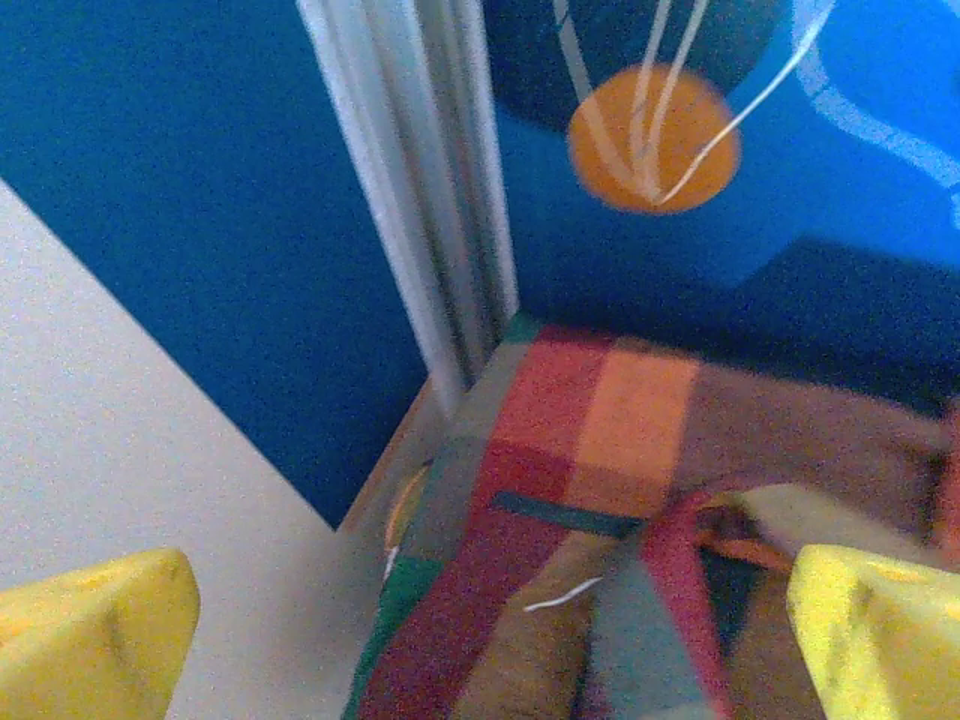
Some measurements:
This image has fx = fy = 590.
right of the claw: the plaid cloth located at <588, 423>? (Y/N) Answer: Y
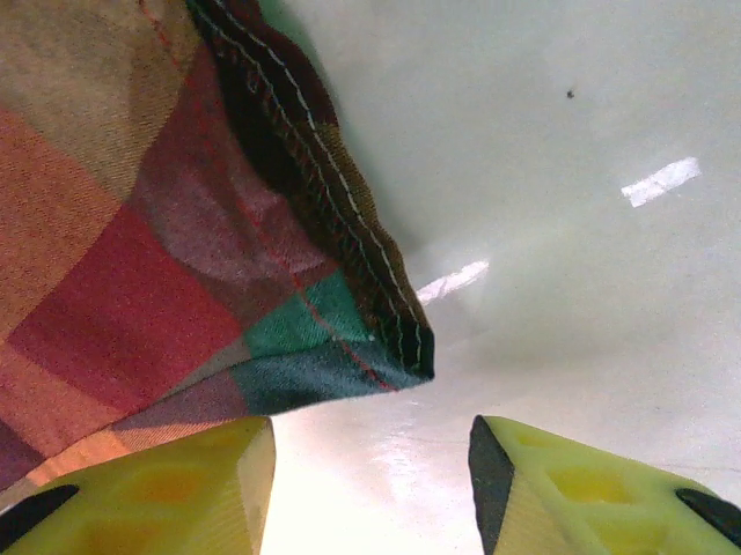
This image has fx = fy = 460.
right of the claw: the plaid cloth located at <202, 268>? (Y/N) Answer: N
